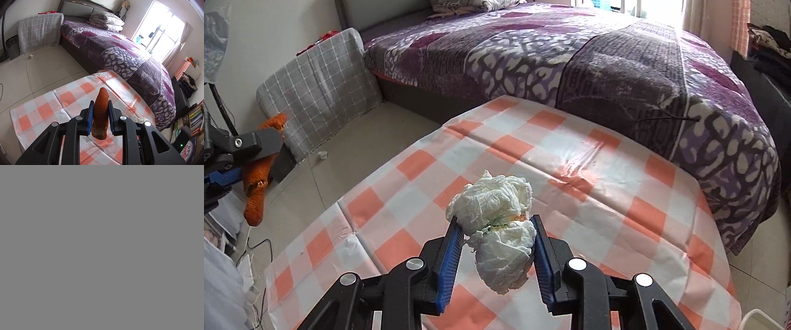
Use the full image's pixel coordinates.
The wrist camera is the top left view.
Which of the spot at pixel 113,40 and the orange-and-white checked plastic cloth located at 50,111 is at the front, depth-wise? Return JSON.
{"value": "orange-and-white checked plastic cloth located at 50,111"}
Which of the spot at pixel 58,101 and the grey tiled floor located at 37,75 is at the front, depth-wise? Return JSON.
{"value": "spot at pixel 58,101"}
Which of the spot at pixel 132,56 and the spot at pixel 95,27 is at the front, depth-wise? Return JSON.
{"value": "spot at pixel 132,56"}
Which of the spot at pixel 140,134 and the spot at pixel 65,91 is at the front, depth-wise? Return JSON.
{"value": "spot at pixel 140,134"}
Has the spot at pixel 91,96 got more than 0.19 m of space between it and the camera? Return JSON.
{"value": true}
how far is it the grey tiled floor located at 37,75 to the orange-and-white checked plastic cloth located at 50,111
Answer in metres. Round it. Return JSON.
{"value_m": 0.56}
